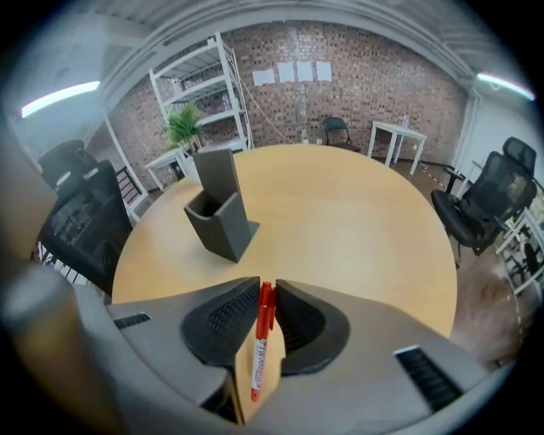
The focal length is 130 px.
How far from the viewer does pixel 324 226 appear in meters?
0.23

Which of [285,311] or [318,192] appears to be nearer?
[285,311]

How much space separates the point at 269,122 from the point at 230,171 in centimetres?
212.2

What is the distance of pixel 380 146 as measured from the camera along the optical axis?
180.1 cm

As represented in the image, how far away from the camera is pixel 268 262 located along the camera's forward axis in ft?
0.66

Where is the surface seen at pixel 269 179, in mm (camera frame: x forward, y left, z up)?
(401, -1, 115)

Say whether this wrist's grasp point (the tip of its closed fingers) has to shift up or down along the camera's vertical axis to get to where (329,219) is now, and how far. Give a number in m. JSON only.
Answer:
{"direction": "up", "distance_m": 0.045}

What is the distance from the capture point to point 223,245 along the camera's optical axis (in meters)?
0.19

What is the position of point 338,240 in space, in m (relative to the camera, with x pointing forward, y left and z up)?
(0.208, -0.122, -0.043)

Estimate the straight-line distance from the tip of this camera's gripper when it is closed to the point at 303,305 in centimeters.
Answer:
4.4

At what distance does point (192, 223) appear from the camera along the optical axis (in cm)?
19.7

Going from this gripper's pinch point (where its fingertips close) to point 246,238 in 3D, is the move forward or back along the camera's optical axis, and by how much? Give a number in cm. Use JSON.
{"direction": "forward", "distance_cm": 11.6}

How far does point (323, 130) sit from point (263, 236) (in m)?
2.26

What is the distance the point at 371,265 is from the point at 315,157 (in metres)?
0.46

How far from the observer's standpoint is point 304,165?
1.462 feet

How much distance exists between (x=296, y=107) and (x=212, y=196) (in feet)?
7.02

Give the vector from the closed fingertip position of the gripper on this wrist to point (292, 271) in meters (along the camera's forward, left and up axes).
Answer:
(0.078, -0.042, -0.032)

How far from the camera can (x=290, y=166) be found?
457 mm

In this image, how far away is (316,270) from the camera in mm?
178

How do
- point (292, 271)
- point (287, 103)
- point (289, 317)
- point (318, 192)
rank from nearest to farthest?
point (289, 317) → point (292, 271) → point (318, 192) → point (287, 103)

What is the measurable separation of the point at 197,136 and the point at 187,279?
254.4cm

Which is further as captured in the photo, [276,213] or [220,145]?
[220,145]

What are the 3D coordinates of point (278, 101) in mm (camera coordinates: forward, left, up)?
(1516, -130, 1682)

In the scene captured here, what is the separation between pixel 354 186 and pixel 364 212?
0.348ft

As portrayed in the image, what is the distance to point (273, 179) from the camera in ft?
1.30

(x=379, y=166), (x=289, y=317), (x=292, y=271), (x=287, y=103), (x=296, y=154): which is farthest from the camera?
(x=287, y=103)

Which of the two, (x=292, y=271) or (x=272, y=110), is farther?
(x=272, y=110)
